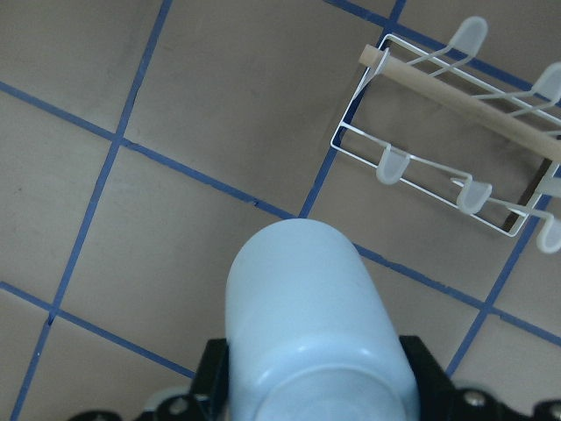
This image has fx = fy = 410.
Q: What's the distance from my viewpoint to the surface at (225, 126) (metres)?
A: I'd say 0.471 metres.
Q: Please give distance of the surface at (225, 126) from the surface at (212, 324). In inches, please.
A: Best guess: 9.5 inches.
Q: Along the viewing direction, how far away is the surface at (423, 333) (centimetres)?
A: Roughly 48.6 centimetres.
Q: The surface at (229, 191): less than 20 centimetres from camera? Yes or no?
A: no
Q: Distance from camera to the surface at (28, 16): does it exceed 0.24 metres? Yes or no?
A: yes
